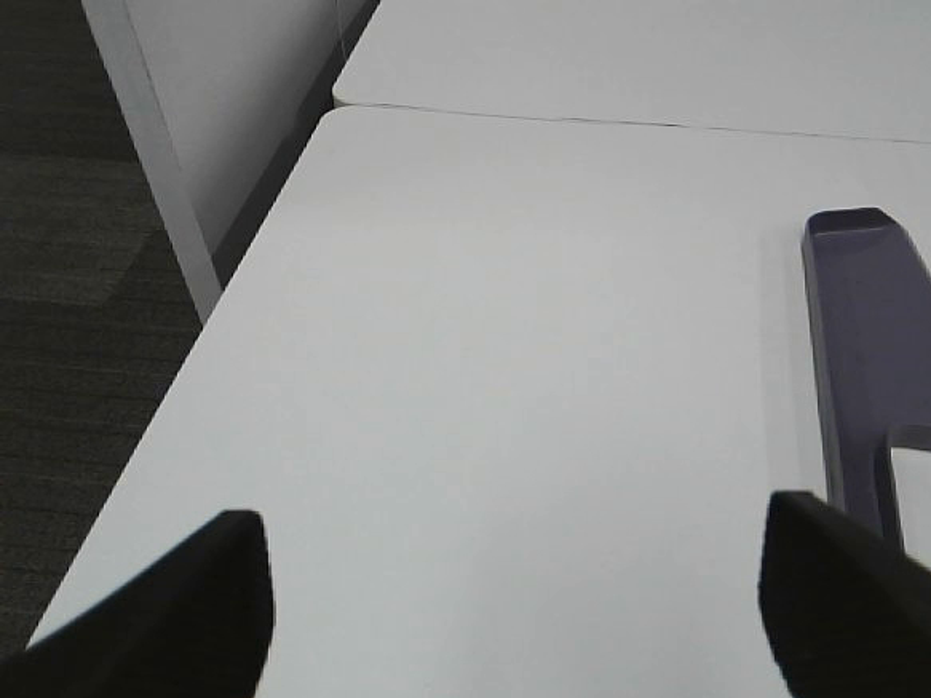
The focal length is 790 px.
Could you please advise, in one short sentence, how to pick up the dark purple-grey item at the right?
Please line the gripper up with it first, then grasp it gently by a raised edge.
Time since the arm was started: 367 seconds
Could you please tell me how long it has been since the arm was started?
367 seconds
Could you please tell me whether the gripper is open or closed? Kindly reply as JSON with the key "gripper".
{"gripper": "open"}
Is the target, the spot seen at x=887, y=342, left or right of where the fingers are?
right
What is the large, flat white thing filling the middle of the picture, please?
A white tabletop
